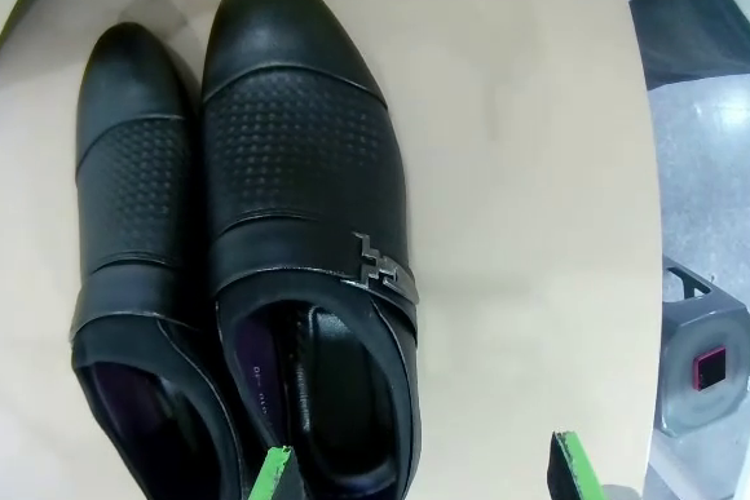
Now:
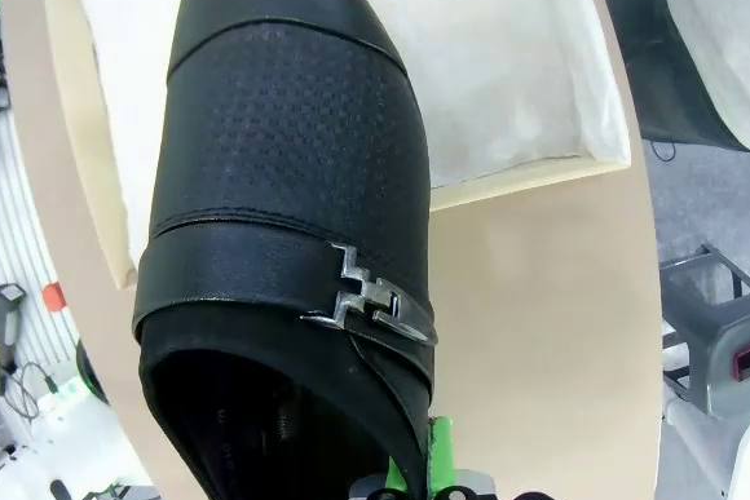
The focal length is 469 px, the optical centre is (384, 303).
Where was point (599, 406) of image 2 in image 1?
[568, 322]
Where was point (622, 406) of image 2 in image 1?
[604, 326]
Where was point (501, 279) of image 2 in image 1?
[413, 84]
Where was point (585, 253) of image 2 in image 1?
[543, 62]
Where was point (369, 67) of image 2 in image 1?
moved
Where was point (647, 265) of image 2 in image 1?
[634, 97]
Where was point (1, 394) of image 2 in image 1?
out of view
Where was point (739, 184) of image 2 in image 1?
[692, 189]
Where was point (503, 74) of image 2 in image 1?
out of view
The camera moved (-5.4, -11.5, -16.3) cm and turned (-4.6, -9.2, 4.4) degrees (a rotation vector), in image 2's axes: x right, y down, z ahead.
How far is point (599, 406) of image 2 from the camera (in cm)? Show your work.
In image 1: (568, 322)
Lens distortion: too large to triangulate
Depth by eye ≈ 40.1 cm
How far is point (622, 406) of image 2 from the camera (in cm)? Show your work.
In image 1: (604, 326)
Lens distortion: too large to triangulate
Depth by eye ≈ 39.7 cm
